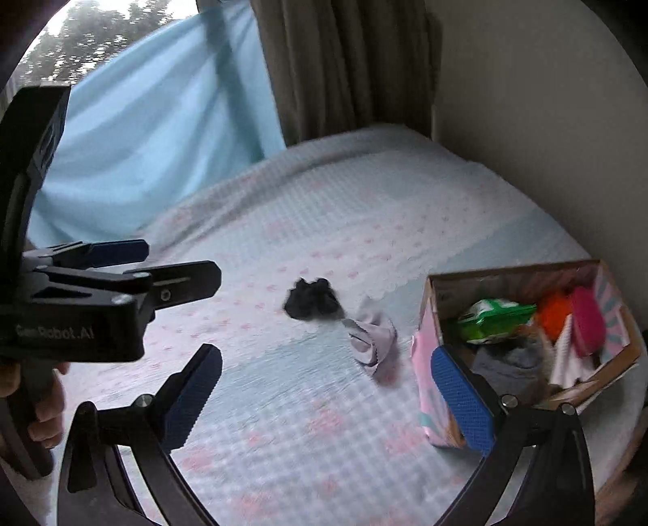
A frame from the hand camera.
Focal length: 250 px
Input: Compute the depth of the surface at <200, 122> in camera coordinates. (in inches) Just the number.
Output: 25.5
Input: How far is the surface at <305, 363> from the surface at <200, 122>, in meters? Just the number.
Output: 0.810
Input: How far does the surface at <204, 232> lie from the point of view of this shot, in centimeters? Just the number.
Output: 48.4
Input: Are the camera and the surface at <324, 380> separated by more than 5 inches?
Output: Yes.
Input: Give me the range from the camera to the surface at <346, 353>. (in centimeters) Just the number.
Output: 29.6
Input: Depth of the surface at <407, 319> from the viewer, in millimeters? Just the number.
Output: 308
